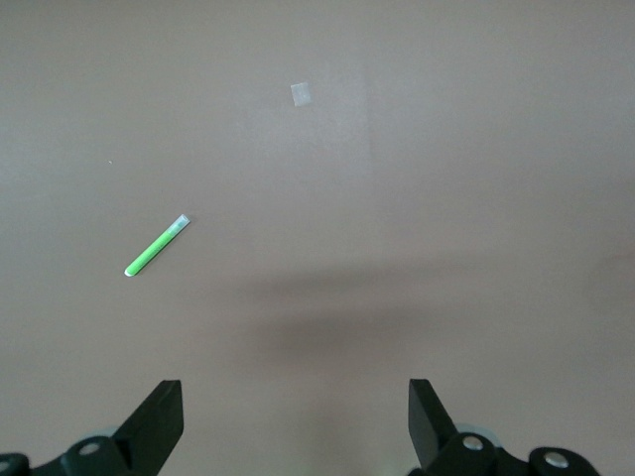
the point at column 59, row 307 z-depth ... 0.612 m
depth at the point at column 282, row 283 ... 0.590 m
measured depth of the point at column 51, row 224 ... 0.591 m
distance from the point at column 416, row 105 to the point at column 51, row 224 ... 0.580 m
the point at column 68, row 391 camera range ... 0.634 m
